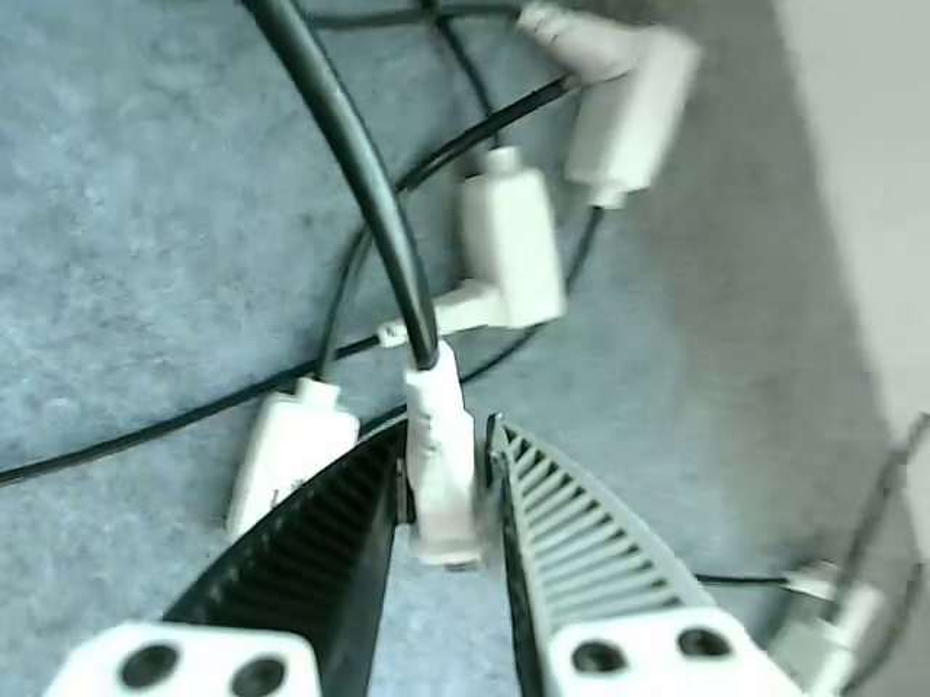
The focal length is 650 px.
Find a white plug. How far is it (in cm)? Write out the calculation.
Pixel: (442, 488)
Opposite edges: (406, 455), (474, 451)
Size in the image = sqrt((474 - 406)**2 + (455 - 451)**2) = 68 px
True size ~ 1.2 cm
Distance from the camera = focal length * true size / size in the image = 650 * 1.2 / 68 = 11.5 cm
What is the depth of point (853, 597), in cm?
35.1
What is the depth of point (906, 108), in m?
0.251
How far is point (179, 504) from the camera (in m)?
0.210
